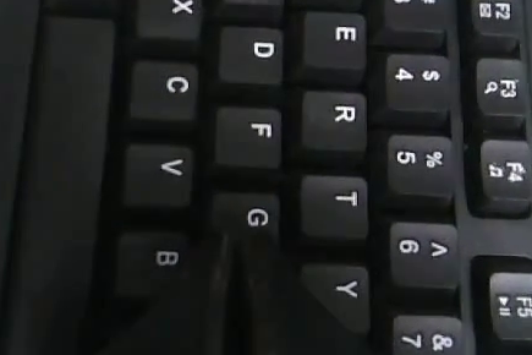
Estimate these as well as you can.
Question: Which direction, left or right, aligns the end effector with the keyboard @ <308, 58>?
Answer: Right.

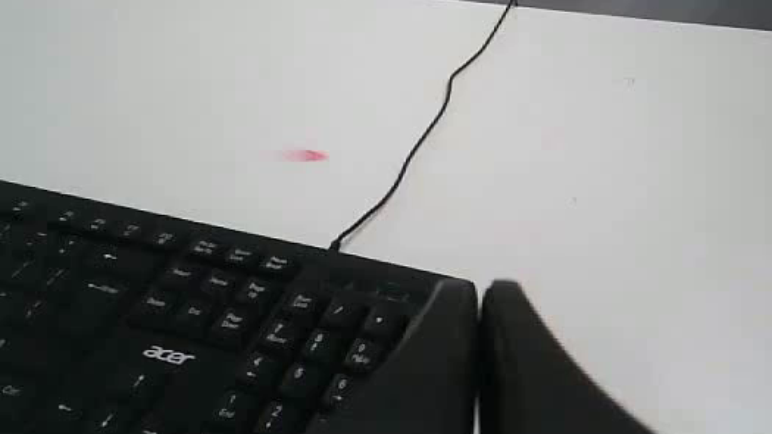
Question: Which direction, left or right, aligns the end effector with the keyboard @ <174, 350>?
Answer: Left.

